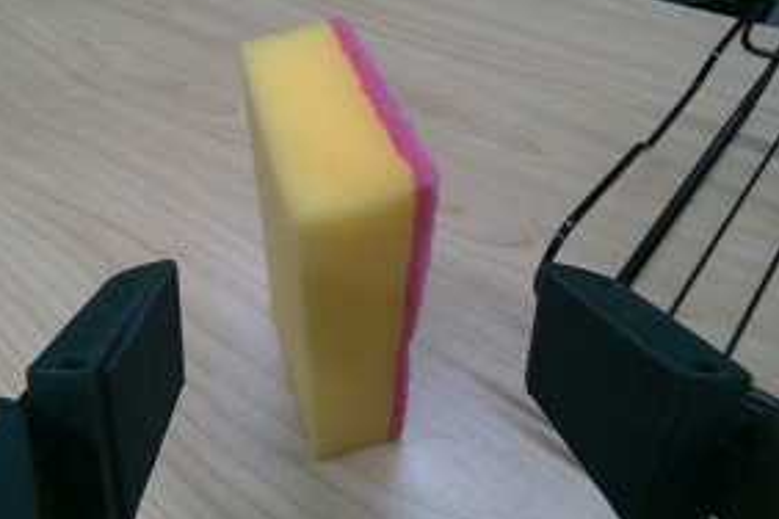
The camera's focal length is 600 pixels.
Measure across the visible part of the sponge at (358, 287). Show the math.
True span ≈ 12.3 cm
Endpoints: (325, 20), (378, 442)
Span in the image = √((378 − 325)² + (442 − 20)²) = 425 px
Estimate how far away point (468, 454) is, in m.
0.191
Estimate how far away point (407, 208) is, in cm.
11.6
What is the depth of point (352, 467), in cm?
19.1
